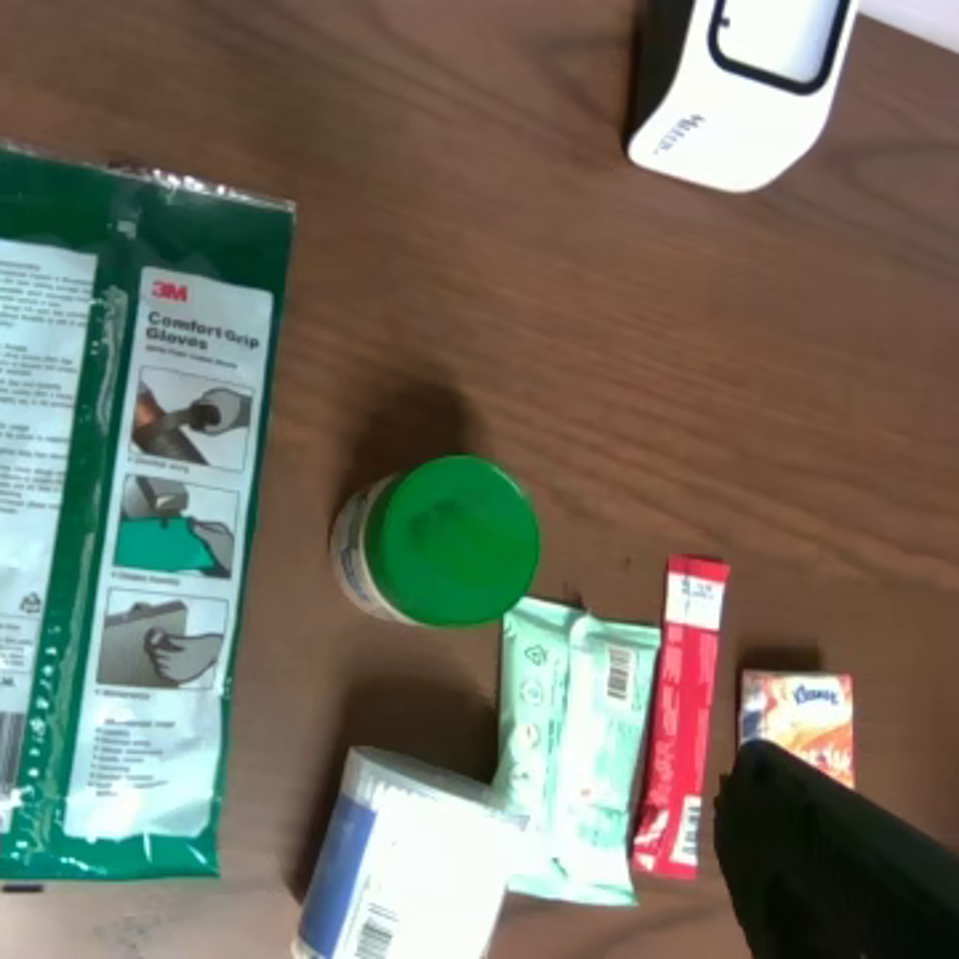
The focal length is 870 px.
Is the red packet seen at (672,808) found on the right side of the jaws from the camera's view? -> Yes
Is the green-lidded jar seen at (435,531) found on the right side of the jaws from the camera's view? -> Yes
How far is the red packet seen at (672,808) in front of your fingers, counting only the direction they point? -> 23.6 cm
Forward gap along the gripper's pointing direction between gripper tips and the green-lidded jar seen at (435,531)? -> 21.8 cm
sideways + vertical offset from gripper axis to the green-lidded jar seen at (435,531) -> Right: 3.1 cm / down: 9.1 cm
